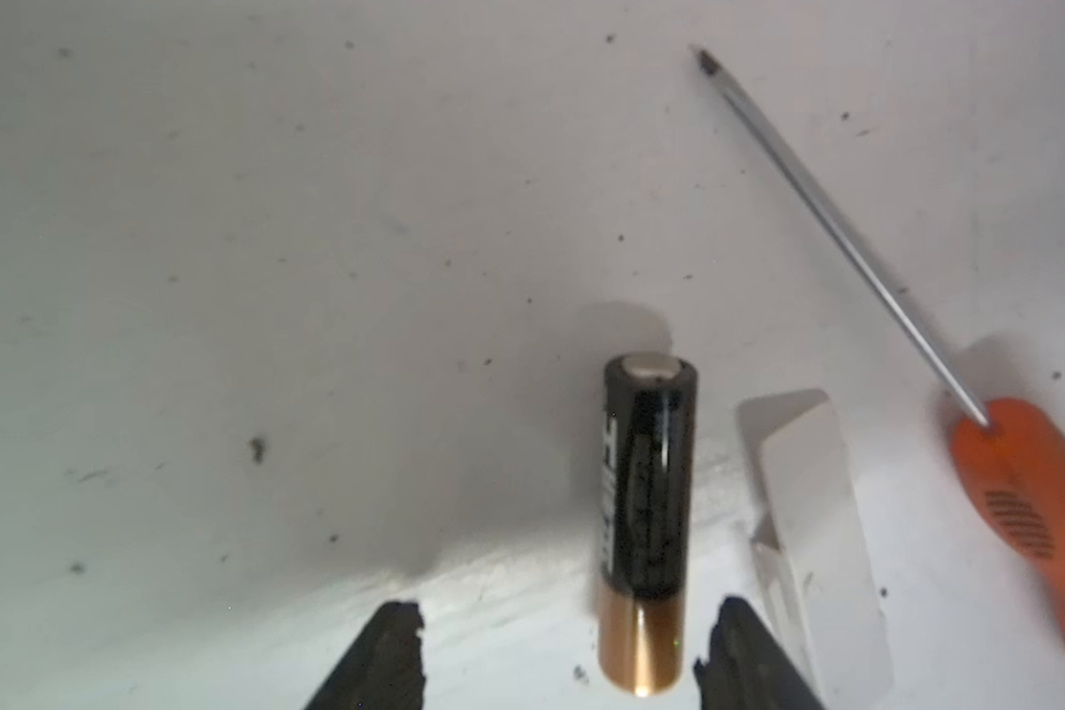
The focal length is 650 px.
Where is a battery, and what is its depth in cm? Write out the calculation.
Location: (652, 382)
Edges: (602, 523), (688, 525)
Apparent span = √((688 - 602)² + (525 - 523)²) = 86 px
Physical span ≈ 1.3 cm
Distance from the camera = focal length × physical span / apparent span = 650 × 1.3 / 86 = 9.8 cm
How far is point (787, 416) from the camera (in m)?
0.113
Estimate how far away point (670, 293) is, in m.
0.106
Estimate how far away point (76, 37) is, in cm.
8.7
